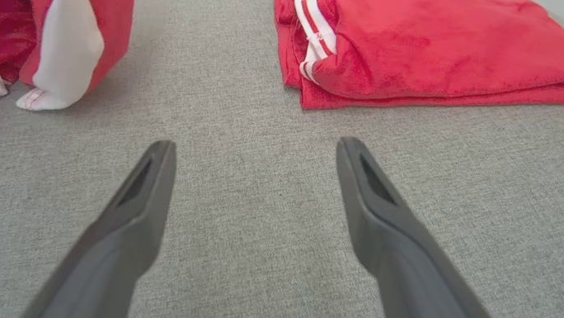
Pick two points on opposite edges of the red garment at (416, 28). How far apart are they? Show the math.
True span ~ 19.9 cm
Endpoints: (277, 28), (562, 28)
Span in pixels = 562 - 277 = 285 px
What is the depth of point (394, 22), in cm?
23.9
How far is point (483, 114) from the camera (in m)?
0.240
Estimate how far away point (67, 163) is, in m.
0.218
